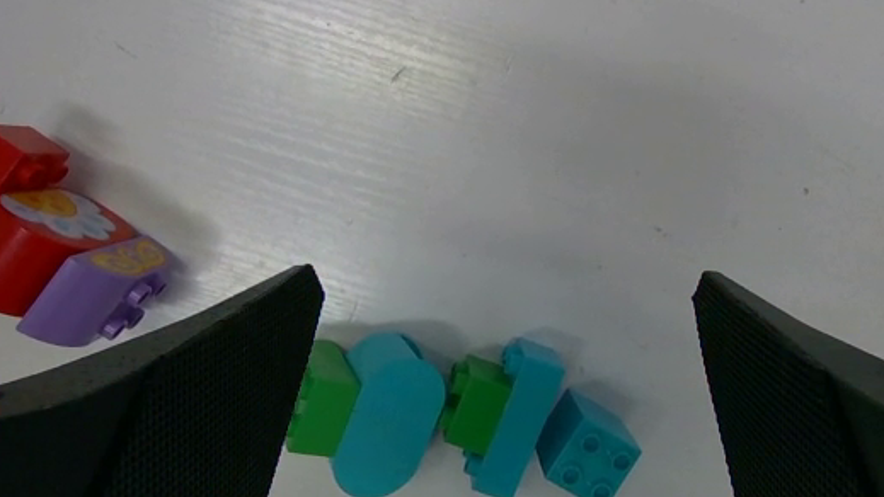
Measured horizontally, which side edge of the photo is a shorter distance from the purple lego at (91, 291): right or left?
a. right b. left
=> b. left
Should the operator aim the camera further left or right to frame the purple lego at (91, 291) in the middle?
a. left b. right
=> a. left
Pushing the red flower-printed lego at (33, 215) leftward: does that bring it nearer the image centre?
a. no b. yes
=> a. no
